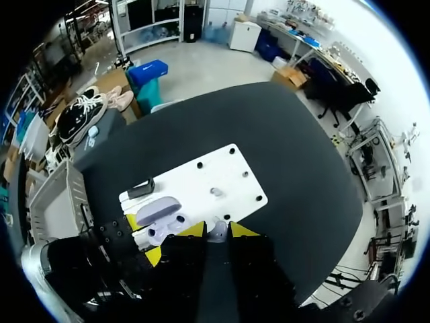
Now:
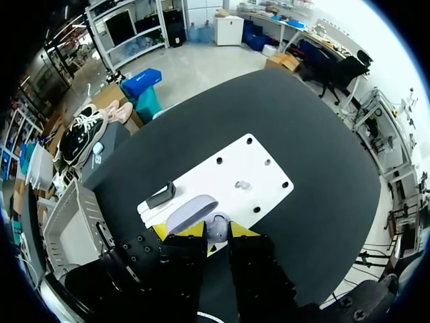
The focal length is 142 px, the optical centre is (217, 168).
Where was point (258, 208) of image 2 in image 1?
[228, 216]
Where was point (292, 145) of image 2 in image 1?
[274, 162]
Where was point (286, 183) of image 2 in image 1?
[260, 197]
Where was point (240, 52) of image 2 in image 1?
[251, 59]
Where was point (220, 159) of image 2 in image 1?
[200, 164]
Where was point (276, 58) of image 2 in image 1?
[284, 71]
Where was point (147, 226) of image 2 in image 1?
[124, 214]
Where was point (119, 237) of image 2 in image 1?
[99, 220]
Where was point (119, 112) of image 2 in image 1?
[119, 98]
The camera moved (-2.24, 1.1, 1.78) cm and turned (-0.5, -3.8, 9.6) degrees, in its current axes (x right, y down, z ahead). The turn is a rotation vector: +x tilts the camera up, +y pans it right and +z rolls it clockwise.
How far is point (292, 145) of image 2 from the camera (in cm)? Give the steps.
Match in image 1: (274, 162)
Lens distortion: too large to triangulate
Depth ≈ 31.1 cm
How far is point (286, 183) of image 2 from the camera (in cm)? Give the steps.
Match in image 1: (260, 197)
Lens distortion: too large to triangulate
Depth ≈ 26.6 cm
